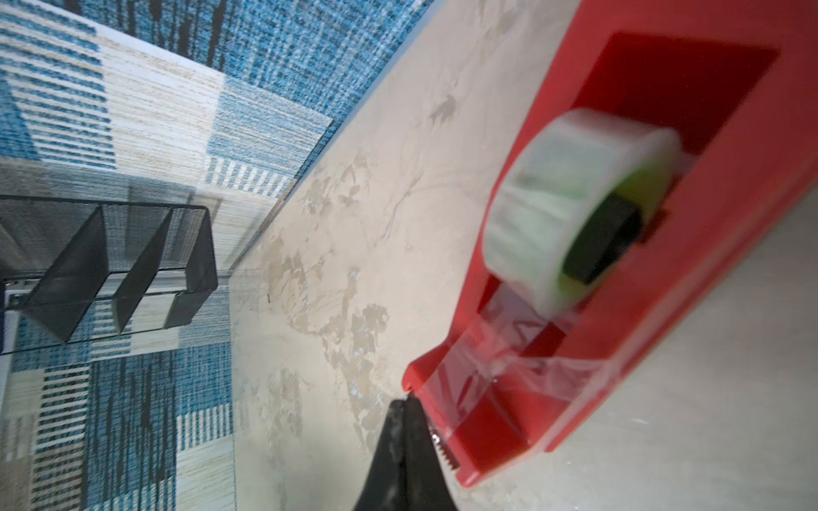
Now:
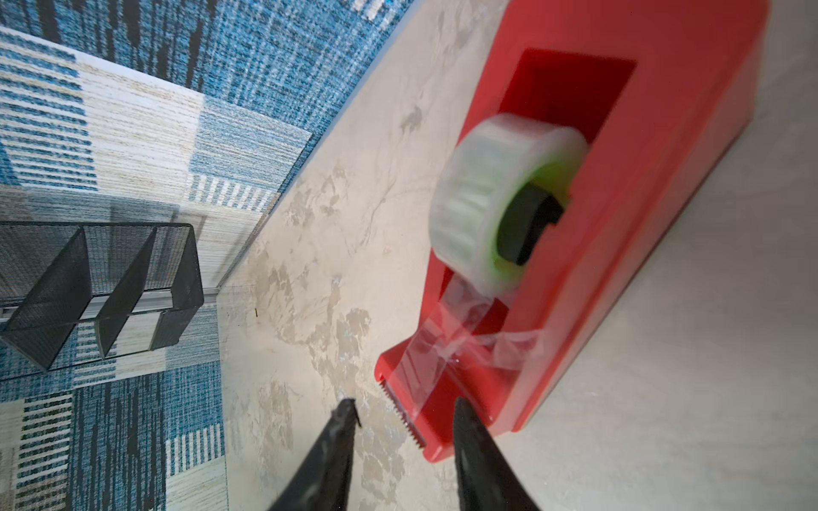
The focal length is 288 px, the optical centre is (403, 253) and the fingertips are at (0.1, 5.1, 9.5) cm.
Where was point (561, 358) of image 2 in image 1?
[614, 385]
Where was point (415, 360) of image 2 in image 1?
[452, 377]
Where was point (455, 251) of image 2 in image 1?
[515, 265]
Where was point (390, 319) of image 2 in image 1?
[410, 318]
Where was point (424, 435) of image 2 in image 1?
[457, 456]
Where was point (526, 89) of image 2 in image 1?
[609, 81]
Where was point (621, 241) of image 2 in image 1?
[713, 265]
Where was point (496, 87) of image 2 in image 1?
[571, 77]
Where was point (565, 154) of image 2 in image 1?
[660, 160]
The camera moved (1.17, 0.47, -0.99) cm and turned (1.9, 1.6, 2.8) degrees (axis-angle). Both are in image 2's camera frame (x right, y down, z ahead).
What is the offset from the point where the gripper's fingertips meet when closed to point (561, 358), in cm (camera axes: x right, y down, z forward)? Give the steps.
In image 1: (614, 385)
Lens distortion: small
With the camera's turn undone = (614, 385) rotated by (-1.9, -1.6, -2.8) degrees = (611, 384)
Parallax in x = 611 - 561 = 50 px
Pixels from centre = 611 - 403 = 208 px
Depth = (focal length * move right - pixels from centre * move ahead) / parallax = (288 * 1.17 - 208 * (-0.99)) / 50 = (336.96 - (-205.92)) / 50 = 542.88 / 50 = 10.9 cm
Right of the camera ≈ 6.0 cm
Down from the camera ≈ 3.7 cm
From the fingertips = (right, down, depth) - fingertips = (6.0, 3.7, 10.9) - (0.1, 5.1, 9.5) = (5.9, -1.4, 1.4) cm
Between the fingers? no
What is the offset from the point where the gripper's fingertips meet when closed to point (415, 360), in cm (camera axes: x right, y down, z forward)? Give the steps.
In image 1: (452, 377)
Lens distortion: small
With the camera's turn undone = (452, 377) rotated by (-1.9, -1.6, -2.8) degrees = (451, 385)
Parallax in x = 451 - 415 = 36 px
Pixels from centre = 451 - 403 = 48 px
Depth = (focal length * move right - pixels from centre * move ahead) / parallax = (288 * 1.17 - 48 * (-0.99)) / 36 = (336.96 - (-47.52)) / 36 = 384.48 / 36 = 10.7 cm
Right of the camera ≈ 0.4 cm
Down from the camera ≈ 3.7 cm
From the fingertips = (right, down, depth) - fingertips = (0.4, 3.7, 10.7) - (0.1, 5.1, 9.5) = (0.3, -1.4, 1.2) cm
Between the fingers? no
